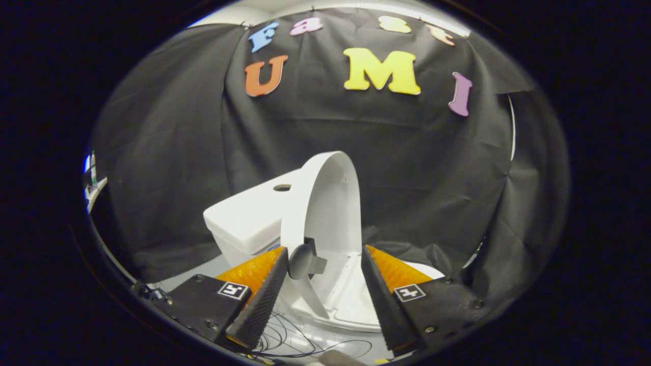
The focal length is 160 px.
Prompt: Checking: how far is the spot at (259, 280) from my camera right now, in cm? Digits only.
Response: 8.4

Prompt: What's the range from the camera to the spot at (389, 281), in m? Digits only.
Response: 0.085

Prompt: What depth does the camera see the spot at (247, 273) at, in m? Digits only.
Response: 0.091

